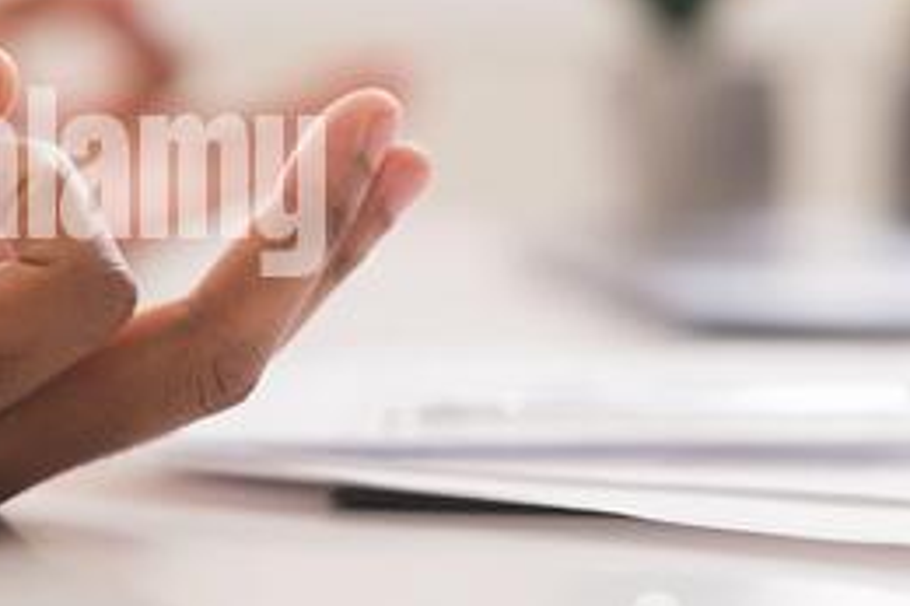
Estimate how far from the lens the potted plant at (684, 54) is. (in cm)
125.0 cm
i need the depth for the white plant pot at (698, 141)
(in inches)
48.6 in
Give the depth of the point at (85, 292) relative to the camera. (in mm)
614 mm
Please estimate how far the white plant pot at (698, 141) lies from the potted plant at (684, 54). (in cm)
3.9 cm
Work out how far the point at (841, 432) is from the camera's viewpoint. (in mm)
685 mm
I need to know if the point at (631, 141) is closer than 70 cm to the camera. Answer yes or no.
no
